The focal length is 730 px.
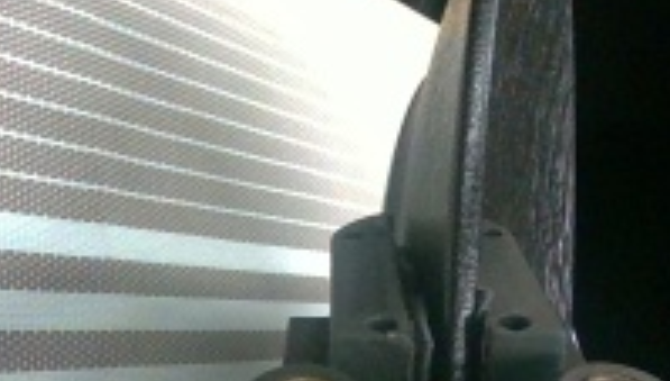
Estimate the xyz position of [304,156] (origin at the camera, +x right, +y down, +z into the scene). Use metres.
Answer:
(-0.013, -0.014, 0.327)

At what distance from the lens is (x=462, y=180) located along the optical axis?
0.291 feet

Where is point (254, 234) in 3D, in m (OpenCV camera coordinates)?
(-0.031, 0.017, 0.283)

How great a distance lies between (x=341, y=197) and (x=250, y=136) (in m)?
0.06

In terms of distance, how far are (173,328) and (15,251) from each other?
5.6cm

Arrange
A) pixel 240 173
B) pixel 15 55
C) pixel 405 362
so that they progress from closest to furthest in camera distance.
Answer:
pixel 405 362 → pixel 15 55 → pixel 240 173

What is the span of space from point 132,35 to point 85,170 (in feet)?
0.21

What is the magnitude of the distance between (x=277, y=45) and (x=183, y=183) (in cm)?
10.7

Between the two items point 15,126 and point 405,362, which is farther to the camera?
point 15,126

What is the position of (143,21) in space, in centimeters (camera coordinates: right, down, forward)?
(-7.1, -6.2, 28.0)

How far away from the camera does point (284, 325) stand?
27.7 centimetres

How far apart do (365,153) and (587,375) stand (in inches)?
11.69

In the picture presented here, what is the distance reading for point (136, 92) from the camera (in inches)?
10.35

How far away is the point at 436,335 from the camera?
0.09 m

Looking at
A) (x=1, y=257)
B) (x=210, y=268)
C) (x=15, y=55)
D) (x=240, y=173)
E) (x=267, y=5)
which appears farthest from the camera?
(x=267, y=5)

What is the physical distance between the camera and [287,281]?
0.29 m

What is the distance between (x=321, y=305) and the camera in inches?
11.74

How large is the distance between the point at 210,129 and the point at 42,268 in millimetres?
96

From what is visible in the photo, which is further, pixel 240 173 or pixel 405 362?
pixel 240 173

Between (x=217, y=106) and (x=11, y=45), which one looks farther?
(x=217, y=106)

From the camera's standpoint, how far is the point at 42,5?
0.803 feet

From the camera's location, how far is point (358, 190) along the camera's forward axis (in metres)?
0.35

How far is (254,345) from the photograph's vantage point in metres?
0.26
